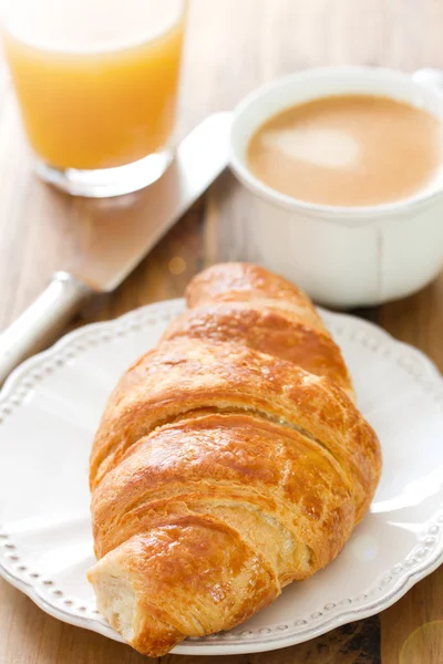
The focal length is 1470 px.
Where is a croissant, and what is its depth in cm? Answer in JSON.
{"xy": [225, 463], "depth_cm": 49.1}
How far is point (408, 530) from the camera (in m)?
0.530
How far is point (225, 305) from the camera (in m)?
0.569
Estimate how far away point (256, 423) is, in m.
0.508
